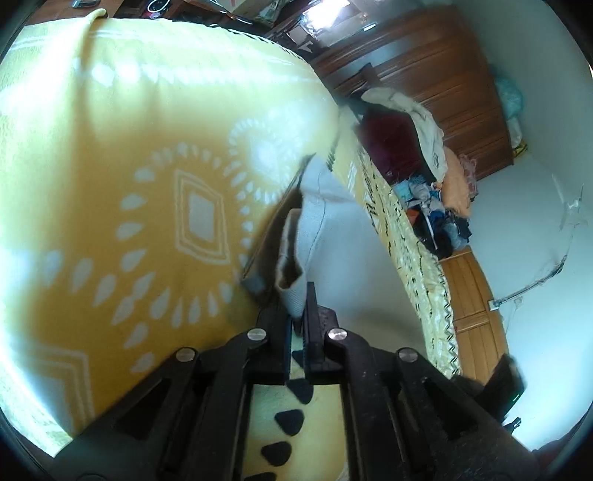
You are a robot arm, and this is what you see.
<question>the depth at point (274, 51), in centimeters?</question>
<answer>Point (274, 51) sits about 40.3 centimeters away.</answer>
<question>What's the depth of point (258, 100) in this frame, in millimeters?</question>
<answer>Estimated at 205 millimeters.</answer>
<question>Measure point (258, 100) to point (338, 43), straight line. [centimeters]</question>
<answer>They're about 230.2 centimeters apart.</answer>
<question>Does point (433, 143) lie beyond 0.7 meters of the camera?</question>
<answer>Yes.</answer>
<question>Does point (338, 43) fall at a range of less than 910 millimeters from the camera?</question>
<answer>No.</answer>
